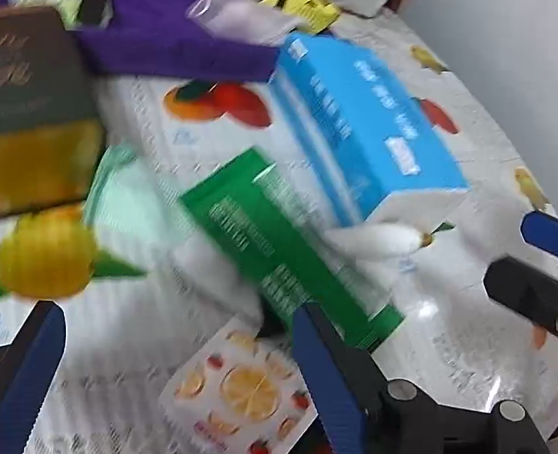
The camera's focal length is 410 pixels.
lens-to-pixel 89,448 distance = 5.5 inches
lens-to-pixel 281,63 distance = 12.1 inches
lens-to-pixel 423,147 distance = 10.0 inches
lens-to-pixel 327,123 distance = 10.4 inches
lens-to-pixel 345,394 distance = 3.3 inches
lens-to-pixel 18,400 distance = 2.7 inches
